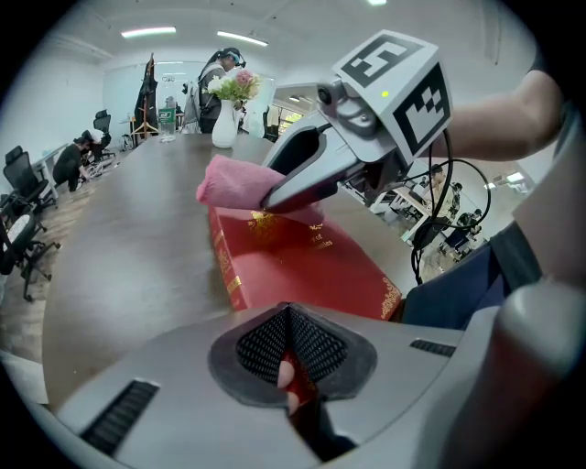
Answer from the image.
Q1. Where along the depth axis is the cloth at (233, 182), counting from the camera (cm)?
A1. 10.9 centimetres

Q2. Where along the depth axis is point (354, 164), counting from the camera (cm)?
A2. 9.1 centimetres

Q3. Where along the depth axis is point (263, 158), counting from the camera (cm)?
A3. 52.4 centimetres

